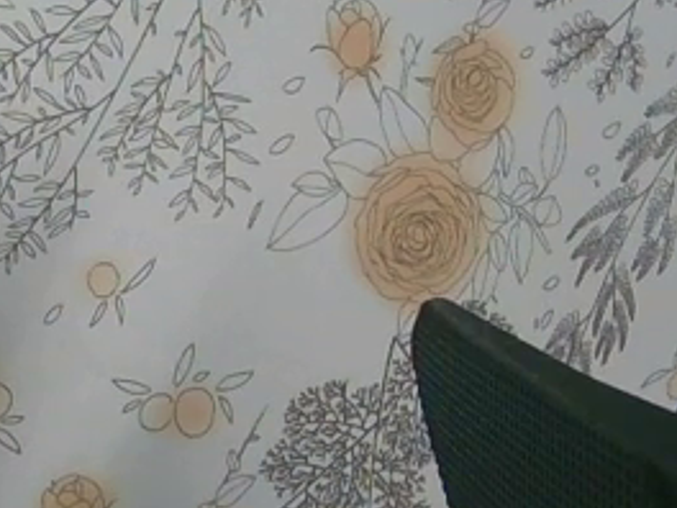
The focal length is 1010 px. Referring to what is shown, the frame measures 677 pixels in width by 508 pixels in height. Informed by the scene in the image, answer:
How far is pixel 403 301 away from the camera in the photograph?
28.1 cm

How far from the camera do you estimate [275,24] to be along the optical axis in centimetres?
25.3

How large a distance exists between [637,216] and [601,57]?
48 millimetres

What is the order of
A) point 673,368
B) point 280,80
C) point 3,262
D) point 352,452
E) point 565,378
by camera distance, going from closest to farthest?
point 565,378, point 3,262, point 280,80, point 352,452, point 673,368

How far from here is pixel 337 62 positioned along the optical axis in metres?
0.263

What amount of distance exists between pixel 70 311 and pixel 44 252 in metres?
0.016

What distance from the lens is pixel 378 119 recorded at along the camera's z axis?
27.1 cm

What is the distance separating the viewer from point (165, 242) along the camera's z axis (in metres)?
0.246

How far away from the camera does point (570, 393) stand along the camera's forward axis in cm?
11.0

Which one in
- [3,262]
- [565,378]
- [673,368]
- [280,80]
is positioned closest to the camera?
[565,378]

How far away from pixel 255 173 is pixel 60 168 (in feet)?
0.166

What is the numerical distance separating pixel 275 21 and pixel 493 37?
0.066 meters

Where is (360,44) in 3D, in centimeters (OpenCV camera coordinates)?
(0.5, -5.4, 26.6)

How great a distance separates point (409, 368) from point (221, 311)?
5.8 centimetres

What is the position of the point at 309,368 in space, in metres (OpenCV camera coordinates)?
(-0.008, 0.030, 0.269)

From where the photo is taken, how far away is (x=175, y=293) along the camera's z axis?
0.815 feet

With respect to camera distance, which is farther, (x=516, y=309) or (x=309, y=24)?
(x=516, y=309)

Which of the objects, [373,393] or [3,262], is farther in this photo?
[373,393]

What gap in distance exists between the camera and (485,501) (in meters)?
0.126

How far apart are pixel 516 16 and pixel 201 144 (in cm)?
9.9

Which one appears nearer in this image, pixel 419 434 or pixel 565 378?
pixel 565 378

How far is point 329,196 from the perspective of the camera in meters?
0.266

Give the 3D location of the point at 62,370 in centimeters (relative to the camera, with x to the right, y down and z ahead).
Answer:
(-6.6, 2.8, 23.6)
